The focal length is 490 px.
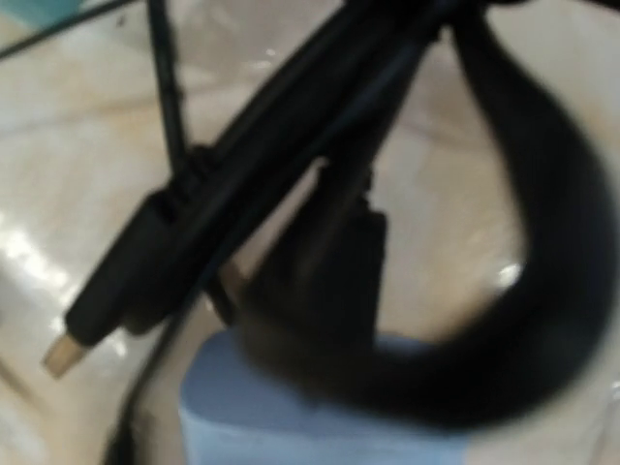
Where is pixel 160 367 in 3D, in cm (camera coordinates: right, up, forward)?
(-2.9, -2.7, 9.4)

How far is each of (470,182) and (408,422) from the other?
5.3 cm

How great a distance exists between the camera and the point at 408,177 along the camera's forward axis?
94 mm

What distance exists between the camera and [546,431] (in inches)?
4.25

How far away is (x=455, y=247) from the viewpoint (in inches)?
3.85

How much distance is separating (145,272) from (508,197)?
0.239ft

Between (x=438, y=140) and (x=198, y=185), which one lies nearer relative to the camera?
(x=198, y=185)

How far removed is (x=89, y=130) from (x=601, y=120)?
106 millimetres

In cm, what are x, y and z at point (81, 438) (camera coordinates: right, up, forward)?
(-4.7, -4.3, 9.4)

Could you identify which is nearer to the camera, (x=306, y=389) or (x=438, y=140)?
(x=306, y=389)

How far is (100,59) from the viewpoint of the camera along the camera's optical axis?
8.4 cm

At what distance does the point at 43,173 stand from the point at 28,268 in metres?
0.019

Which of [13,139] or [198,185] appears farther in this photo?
[13,139]

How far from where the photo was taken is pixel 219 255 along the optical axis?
0.220 ft

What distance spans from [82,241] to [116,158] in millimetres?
17

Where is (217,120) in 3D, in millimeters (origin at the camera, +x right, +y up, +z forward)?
(-16, 21, 89)

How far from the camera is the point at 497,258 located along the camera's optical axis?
0.099 m

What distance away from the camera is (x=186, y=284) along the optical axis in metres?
0.066

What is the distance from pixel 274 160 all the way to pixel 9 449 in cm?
8.8

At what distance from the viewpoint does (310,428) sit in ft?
0.199

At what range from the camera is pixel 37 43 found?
0.270 feet
